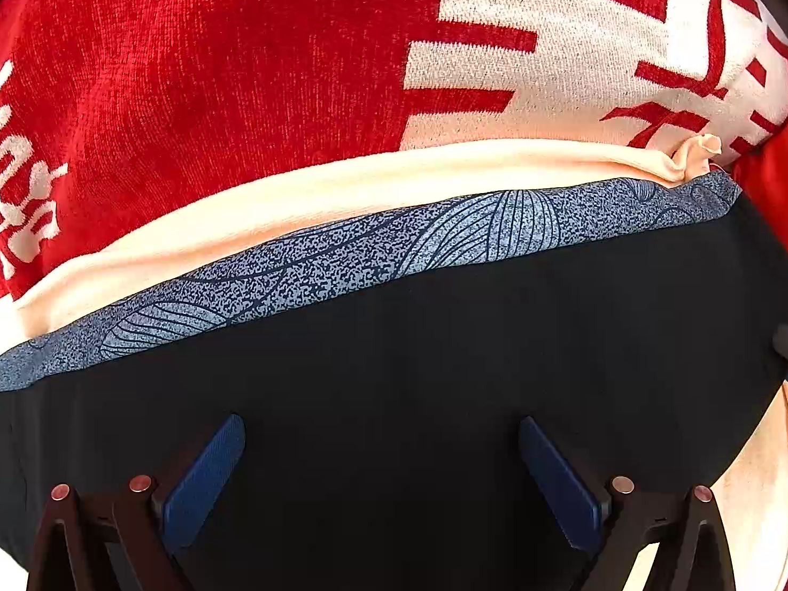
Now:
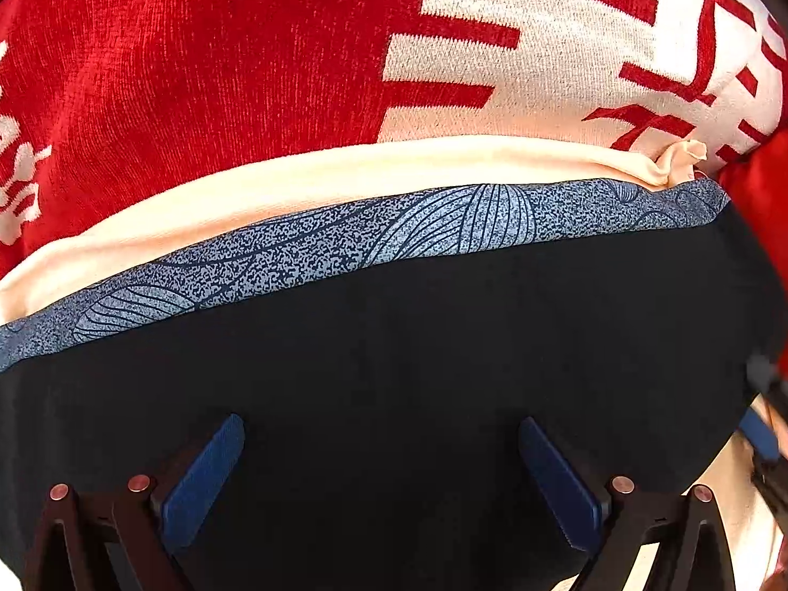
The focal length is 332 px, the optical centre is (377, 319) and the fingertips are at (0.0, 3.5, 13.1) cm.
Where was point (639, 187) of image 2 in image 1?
[655, 184]
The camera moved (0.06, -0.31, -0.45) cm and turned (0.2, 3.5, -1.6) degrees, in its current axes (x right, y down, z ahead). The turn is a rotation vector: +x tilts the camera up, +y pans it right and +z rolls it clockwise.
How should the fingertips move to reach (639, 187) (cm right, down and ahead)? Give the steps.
In image 1: (655, 184)
Lens distortion: too large to triangulate
Estimated depth ~ 13.6 cm
Right of the camera ~ 15.2 cm
Down from the camera ~ -7.7 cm
From the fingertips = (right, down, depth) - fingertips = (15.2, -7.7, 13.6) - (0.0, 3.5, 13.1) = (15.2, -11.2, 0.5) cm
Between the fingers? no
